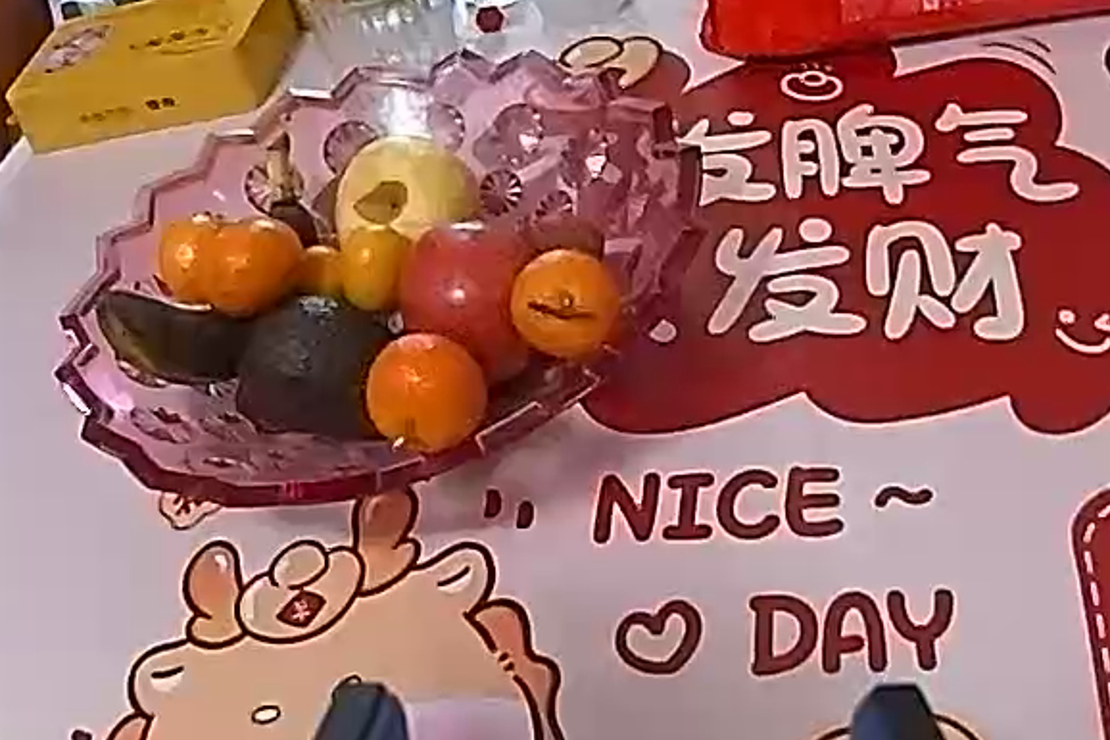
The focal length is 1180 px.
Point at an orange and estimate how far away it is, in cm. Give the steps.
Position in the image: (425, 389)
Edge pixels: (365, 392), (486, 392)
Apparent span = 486 - 365 = 121 px
Real span: about 4.5 cm
Depth = focal length * real span / apparent span = 1180 * 4.5 / 121 = 43.9 cm
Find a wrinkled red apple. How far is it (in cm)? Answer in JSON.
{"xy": [456, 285], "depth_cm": 44.6}
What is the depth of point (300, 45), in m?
0.74
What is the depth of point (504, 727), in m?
0.39
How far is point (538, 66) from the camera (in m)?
0.54
